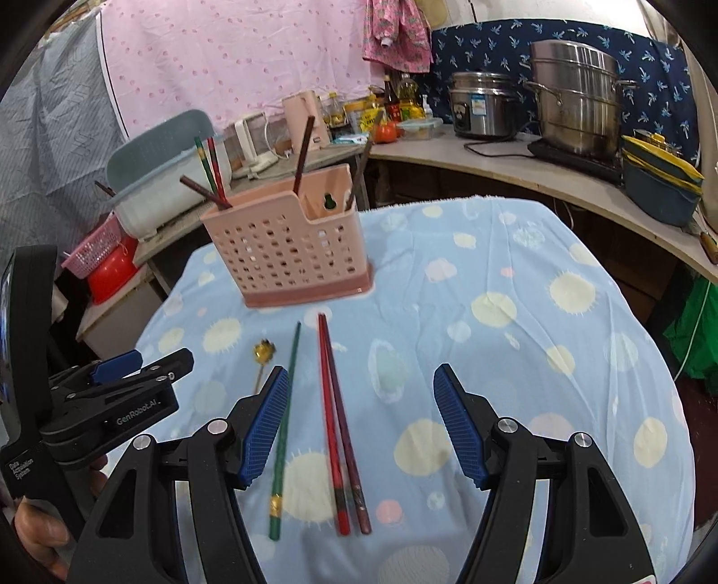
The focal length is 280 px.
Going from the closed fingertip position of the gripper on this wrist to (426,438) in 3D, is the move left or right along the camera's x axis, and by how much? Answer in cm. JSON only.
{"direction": "right", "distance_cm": 5.0}

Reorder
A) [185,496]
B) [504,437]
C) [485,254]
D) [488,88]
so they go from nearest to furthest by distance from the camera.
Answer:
1. [504,437]
2. [185,496]
3. [485,254]
4. [488,88]

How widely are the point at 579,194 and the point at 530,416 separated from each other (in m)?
0.494

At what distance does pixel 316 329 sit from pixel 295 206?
13.9 cm

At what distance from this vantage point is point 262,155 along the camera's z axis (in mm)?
847

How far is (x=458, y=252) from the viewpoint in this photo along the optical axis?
0.367m

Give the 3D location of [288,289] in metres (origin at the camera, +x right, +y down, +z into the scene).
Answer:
(-0.093, -0.017, 0.348)

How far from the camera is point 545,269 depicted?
0.299 metres

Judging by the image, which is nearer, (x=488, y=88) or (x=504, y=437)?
(x=504, y=437)

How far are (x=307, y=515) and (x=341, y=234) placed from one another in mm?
274

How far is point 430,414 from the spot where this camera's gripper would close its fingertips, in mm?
117

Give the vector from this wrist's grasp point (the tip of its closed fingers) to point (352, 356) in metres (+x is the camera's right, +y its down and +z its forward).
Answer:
(-0.010, 0.018, 0.149)

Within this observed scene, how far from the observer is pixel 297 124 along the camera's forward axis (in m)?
0.873

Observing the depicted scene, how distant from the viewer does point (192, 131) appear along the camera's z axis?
27.20 inches

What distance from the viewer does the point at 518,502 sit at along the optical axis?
44 mm

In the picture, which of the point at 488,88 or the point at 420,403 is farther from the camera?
the point at 488,88

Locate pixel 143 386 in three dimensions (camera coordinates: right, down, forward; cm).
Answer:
(-11.5, 4.4, 10.9)

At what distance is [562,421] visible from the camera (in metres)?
0.170

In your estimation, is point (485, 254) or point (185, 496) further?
point (485, 254)

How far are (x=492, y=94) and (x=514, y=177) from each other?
0.441 meters

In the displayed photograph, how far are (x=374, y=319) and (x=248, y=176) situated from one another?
71.8 cm

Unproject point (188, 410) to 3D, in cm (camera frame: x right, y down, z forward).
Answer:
(-19.8, 12.4, 25.8)

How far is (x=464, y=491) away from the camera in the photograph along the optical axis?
6.26 inches

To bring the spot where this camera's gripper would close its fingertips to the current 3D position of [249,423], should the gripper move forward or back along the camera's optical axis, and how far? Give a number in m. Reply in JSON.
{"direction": "back", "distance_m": 0.052}

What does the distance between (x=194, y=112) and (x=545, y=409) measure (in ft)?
3.549

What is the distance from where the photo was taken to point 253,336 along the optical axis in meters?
0.330

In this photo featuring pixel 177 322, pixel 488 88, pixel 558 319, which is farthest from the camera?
pixel 488 88
